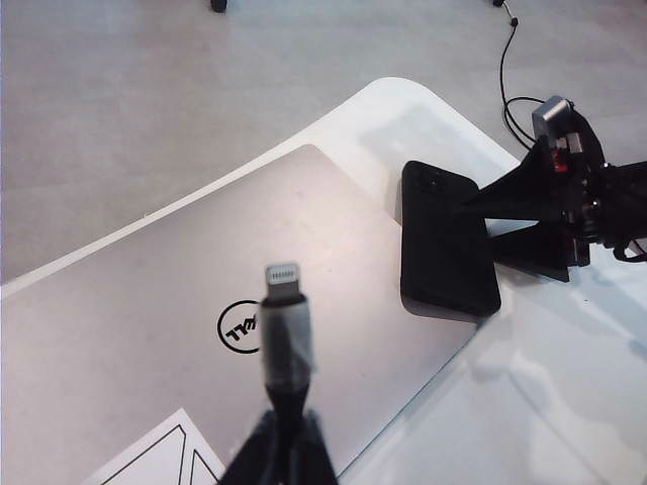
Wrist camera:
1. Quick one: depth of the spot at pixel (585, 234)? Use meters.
0.353 m
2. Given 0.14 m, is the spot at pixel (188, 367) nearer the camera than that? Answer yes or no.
no
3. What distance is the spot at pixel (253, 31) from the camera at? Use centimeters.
169.9 cm
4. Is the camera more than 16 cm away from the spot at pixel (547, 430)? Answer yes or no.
yes
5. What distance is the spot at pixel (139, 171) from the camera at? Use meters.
1.256 m
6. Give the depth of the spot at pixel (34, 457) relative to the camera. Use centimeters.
25.9 cm
